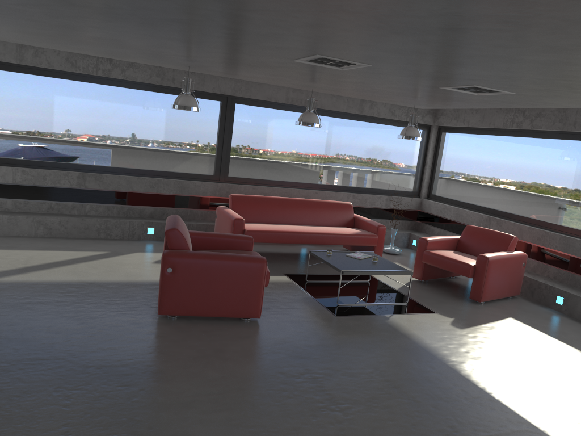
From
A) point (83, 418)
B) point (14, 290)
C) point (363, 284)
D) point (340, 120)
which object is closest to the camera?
point (83, 418)

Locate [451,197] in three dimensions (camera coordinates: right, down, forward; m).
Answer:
(3.14, -0.39, 9.78)

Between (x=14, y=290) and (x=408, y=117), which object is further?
(x=408, y=117)

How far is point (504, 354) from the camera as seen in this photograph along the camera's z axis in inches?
200

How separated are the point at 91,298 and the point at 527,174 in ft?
22.2

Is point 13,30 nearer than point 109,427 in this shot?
No

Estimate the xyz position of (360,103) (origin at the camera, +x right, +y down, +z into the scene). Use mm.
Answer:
(1306, -2142, 9381)

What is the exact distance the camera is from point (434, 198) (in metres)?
10.2

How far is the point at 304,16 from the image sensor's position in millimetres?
3102

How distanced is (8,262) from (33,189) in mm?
1856

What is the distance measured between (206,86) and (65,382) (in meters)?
5.77

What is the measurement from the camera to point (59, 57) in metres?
7.40

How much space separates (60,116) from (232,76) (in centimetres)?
276

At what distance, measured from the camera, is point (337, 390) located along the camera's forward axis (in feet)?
12.9

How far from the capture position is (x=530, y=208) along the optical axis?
806 centimetres

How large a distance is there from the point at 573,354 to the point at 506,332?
0.69 m

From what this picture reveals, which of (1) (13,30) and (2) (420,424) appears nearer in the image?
(2) (420,424)

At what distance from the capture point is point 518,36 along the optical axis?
116 inches

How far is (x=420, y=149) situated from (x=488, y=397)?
684 cm

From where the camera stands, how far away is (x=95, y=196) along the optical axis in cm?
796

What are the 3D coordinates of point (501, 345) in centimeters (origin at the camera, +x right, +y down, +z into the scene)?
(223, 135, 533)

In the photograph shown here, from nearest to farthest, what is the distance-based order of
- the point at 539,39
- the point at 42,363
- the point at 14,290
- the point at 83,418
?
the point at 539,39 → the point at 83,418 → the point at 42,363 → the point at 14,290

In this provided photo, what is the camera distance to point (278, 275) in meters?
6.98
